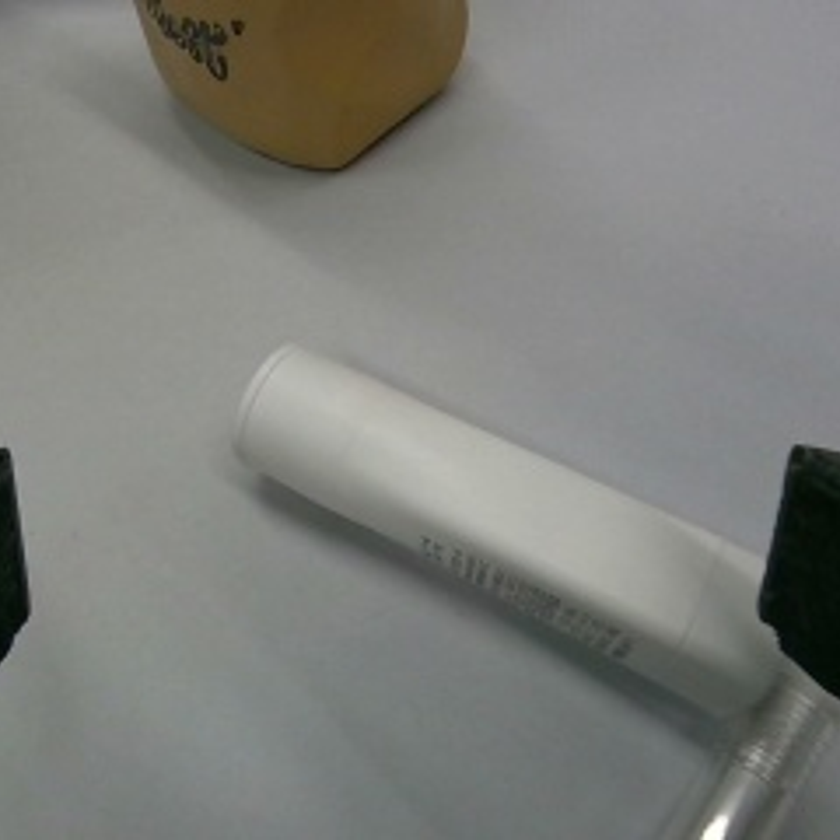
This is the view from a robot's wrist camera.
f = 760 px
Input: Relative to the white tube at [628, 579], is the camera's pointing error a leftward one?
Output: yes
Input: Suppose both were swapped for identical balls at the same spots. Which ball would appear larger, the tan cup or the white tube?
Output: the white tube
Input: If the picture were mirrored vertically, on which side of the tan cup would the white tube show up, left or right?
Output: right
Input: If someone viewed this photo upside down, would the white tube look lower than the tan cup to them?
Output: no
